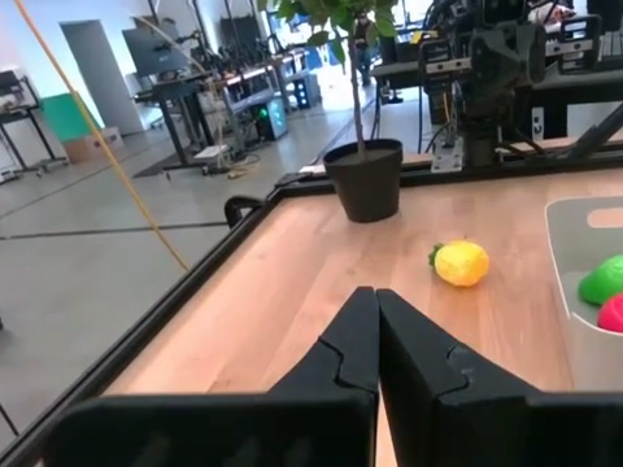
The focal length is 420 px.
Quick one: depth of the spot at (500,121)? Its depth is about 25.3 inches.
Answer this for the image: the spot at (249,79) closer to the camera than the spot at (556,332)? no
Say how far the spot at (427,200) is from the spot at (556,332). Looks like 13.1 inches.
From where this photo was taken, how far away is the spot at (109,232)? Roughly 140.2 inches.
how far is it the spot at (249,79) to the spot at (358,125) Estimated: 187.3 inches.
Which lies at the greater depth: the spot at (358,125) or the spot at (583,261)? The spot at (358,125) is the more distant one.
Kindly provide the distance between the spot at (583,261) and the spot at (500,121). Just about 12.8 inches.
